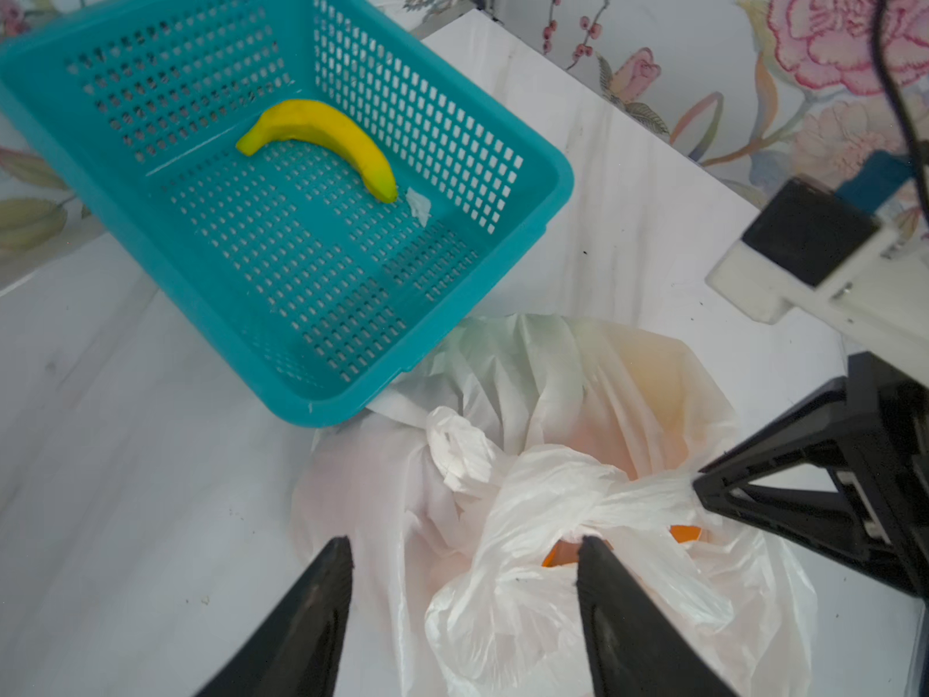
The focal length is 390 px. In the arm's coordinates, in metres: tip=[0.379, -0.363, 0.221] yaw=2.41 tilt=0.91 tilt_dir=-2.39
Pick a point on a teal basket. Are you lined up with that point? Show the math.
Teal basket: at (314, 281)
Going straight down, the gripper lands at: (435, 551)
Offset right in the picture: about -0.107 m
Offset up in the picture: about 0.198 m
Picture right, in the arm's axes = (cos(yaw), sin(yaw)) = (cos(2.41), sin(2.41)) = (-0.744, 0.668)
Picture up, in the arm's axes = (-sin(yaw), cos(yaw)) = (-0.668, -0.744)
Move = offset right * picture right + offset up * picture up = -0.107 * (-0.744, 0.668) + 0.198 * (-0.668, -0.744) = (-0.053, -0.219) m
Target = tip + move = (0.379, -0.363) + (-0.053, -0.219) = (0.326, -0.582) m
Distance to move = sqrt((-0.053)^2 + (-0.219)^2) = 0.225 m
Lined up (within 0.02 m)? 0.225 >= 0.02, so no
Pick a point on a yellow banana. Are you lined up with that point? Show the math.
Yellow banana: at (303, 119)
Going straight down, the gripper lands at: (435, 551)
Offset right in the picture: about -0.133 m
Offset up in the picture: about 0.346 m
Picture right, in the arm's axes = (cos(yaw), sin(yaw)) = (cos(2.41), sin(2.41)) = (-0.744, 0.668)
Picture up, in the arm's axes = (-sin(yaw), cos(yaw)) = (-0.668, -0.744)
Move = offset right * picture right + offset up * picture up = -0.133 * (-0.744, 0.668) + 0.346 * (-0.668, -0.744) = (-0.132, -0.346) m
Target = tip + move = (0.379, -0.363) + (-0.132, -0.346) = (0.247, -0.709) m
Distance to move = sqrt((-0.132)^2 + (-0.346)^2) = 0.370 m
Lined up (within 0.02 m)? 0.370 >= 0.02, so no
